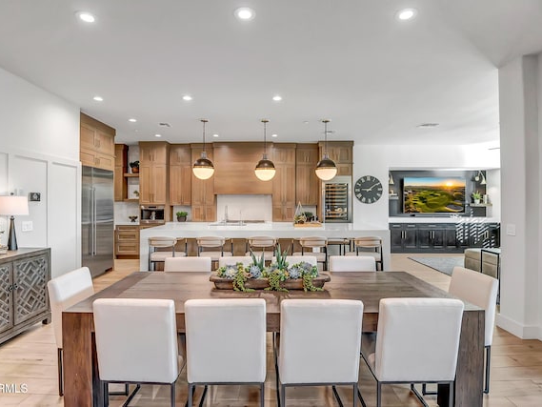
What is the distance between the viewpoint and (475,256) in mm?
5424

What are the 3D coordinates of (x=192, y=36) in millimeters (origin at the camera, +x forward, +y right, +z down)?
(2886, -676, -1441)

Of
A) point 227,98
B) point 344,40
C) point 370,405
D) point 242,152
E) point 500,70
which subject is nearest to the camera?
point 370,405

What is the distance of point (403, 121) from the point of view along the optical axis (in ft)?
20.0

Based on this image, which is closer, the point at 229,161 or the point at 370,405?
the point at 370,405

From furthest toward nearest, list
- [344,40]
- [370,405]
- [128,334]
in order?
[344,40] > [370,405] > [128,334]

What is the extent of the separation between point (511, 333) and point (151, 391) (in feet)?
11.8

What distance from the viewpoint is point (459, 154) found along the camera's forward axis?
28.4ft

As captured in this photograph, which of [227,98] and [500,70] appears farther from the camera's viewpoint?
[227,98]

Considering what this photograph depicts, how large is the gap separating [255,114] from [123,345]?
4321 millimetres

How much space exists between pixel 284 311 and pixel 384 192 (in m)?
7.34

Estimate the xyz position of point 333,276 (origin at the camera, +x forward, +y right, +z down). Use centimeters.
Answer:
(290, 54, 63)

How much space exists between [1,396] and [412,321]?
2874 millimetres

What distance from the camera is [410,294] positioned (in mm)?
2377

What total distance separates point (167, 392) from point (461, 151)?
28.8 feet

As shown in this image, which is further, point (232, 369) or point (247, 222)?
point (247, 222)

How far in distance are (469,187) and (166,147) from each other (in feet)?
26.6

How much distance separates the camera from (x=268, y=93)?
4461 millimetres

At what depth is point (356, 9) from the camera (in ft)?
8.18

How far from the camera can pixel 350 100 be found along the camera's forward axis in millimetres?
4803

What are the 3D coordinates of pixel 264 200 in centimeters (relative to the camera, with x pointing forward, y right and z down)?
(833, -17, -7)

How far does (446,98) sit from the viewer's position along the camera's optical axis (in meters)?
4.74

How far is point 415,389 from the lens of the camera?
252 centimetres
